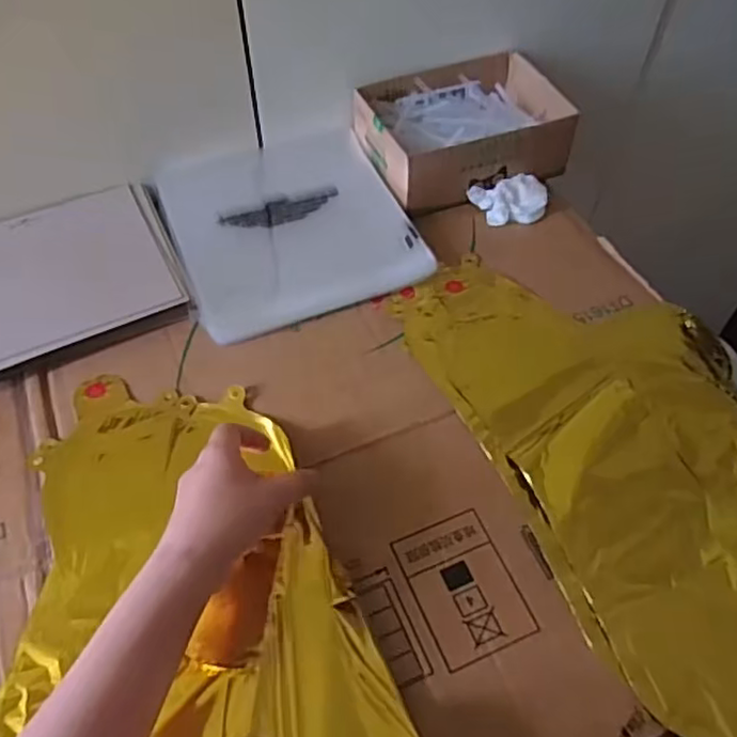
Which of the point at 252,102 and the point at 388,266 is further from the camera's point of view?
the point at 252,102

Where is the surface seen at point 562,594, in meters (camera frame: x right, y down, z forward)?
(0.127, 0.148, 0.456)

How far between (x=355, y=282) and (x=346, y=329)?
48mm

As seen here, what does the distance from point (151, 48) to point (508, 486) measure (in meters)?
0.496

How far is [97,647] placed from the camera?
33.7 centimetres

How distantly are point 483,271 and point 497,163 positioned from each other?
0.115 metres

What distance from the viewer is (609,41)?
2.671 feet

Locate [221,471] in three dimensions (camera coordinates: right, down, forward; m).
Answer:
(-0.087, 0.061, 0.413)

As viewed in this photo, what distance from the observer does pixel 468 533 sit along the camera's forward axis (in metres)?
0.480

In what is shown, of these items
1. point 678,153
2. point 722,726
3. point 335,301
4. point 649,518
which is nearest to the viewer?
point 722,726

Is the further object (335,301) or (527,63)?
(527,63)

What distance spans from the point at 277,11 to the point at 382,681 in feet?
1.905

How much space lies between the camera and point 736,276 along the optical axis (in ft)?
4.555

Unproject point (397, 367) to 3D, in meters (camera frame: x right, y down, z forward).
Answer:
(0.024, 0.000, 0.560)

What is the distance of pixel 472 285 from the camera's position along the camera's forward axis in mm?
610

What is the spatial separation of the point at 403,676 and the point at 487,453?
0.166 metres

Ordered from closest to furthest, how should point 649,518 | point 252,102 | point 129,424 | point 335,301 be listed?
point 649,518
point 129,424
point 335,301
point 252,102

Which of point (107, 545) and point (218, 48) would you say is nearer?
point (107, 545)

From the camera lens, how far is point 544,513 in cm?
48.4

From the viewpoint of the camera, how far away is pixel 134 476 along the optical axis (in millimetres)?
497

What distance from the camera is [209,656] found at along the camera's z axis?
0.440m

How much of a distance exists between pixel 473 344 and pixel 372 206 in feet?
0.571

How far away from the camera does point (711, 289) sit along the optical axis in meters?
1.435
